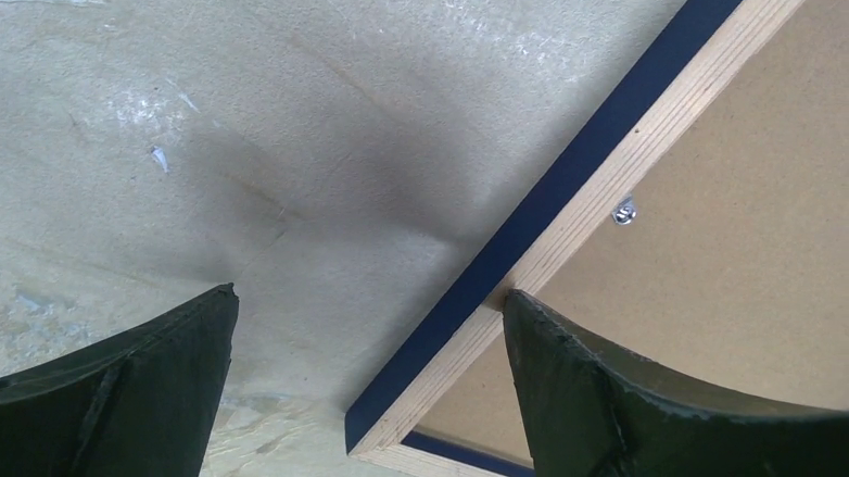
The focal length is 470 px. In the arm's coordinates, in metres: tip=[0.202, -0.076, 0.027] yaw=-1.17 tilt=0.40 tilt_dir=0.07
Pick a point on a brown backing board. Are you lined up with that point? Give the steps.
Brown backing board: at (709, 284)
Where the gripper would land: (366, 270)
Error right in the image ≈ 0.139 m
Error up in the image ≈ -0.018 m
Image right, in the arm's axes = (cos(yaw), sin(yaw)) = (cos(-1.17), sin(-1.17)) = (0.390, -0.921)
Image up, in the arm's axes = (-sin(yaw), cos(yaw)) = (0.921, 0.390)
Move = error right · image right + error up · image up = 0.139 · (0.390, -0.921) + (-0.018) · (0.921, 0.390) = (0.038, -0.135) m
Goal = tip + move = (0.202, -0.076) + (0.038, -0.135) = (0.240, -0.211) m
Distance to move = √(0.038² + (-0.135)²) = 0.140 m
Lined up (within 0.02 m)? 0.140 ≥ 0.02, so no
